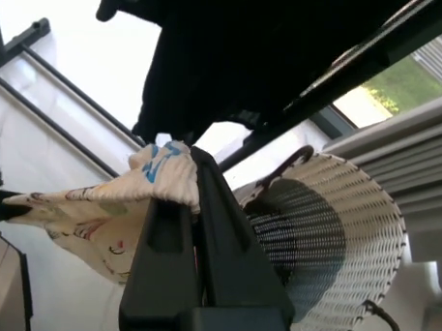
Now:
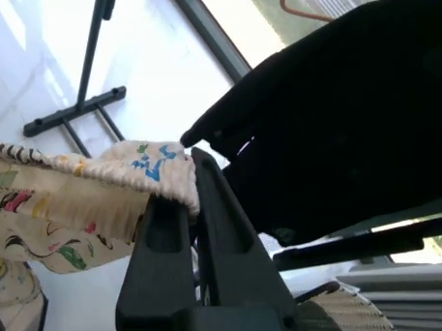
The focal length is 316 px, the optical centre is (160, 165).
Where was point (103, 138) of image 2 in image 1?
[39, 81]
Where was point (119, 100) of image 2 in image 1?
[45, 35]
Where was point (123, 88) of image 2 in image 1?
[44, 20]
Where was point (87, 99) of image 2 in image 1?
[6, 41]
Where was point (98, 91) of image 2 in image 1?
[15, 30]
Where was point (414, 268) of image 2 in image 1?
[379, 125]
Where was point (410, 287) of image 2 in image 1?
[378, 144]
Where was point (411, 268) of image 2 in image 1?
[376, 126]
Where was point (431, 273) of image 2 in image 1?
[395, 124]
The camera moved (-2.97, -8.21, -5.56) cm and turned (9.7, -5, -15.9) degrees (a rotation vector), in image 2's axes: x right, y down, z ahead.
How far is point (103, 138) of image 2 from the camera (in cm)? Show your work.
Same point in image 1: (39, 81)
Lens distortion: small
Corrected for the turn = (39, 81) rotated by (-9.7, 5, 15.9) degrees = (92, 113)
Disparity in y = 113 - 138 = -25 px
Pixels from centre = 113 - 165 = -52 px
Depth = (focal length · move down - pixels from centre · move ahead) / disparity = (316 · (-8.21) - (-52) · (-5.56)) / (-25) = (-2594.36 - 289.12) / (-25) = -2883.48 / (-25) = 115.3 cm
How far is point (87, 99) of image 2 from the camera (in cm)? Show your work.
Same point in image 1: (6, 41)
Lens distortion: small
Corrected for the turn = (6, 41) rotated by (-9.7, 5, 15.9) degrees = (75, 72)
Disparity in y = 72 - 99 = -27 px
Pixels from centre = 72 - 165 = -93 px
Depth = (focal length · move down - pixels from centre · move ahead) / disparity = (316 · (-8.21) - (-93) · (-5.56)) / (-27) = (-2594.36 - 517.08) / (-27) = -3111.44 / (-27) = 115.2 cm
